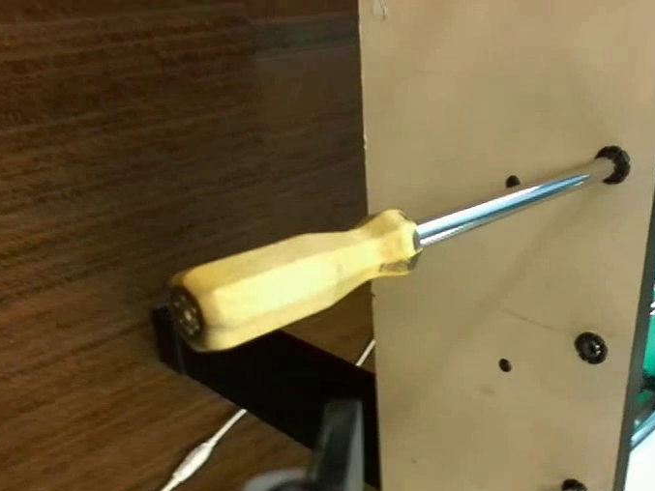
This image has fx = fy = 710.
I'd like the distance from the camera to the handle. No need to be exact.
approx. 12 inches
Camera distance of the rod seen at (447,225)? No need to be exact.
approx. 15 inches
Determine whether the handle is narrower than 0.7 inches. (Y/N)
N
